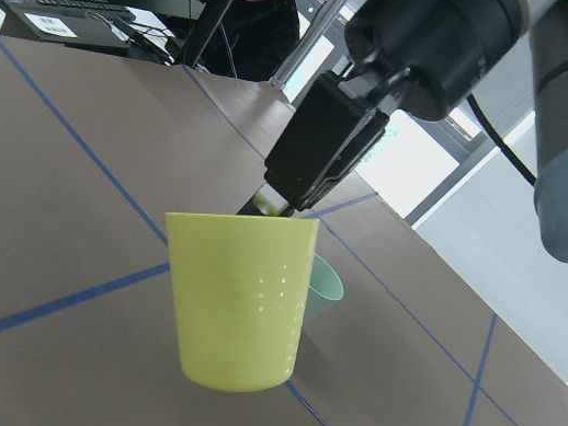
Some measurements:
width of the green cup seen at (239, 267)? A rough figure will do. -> 3 inches.
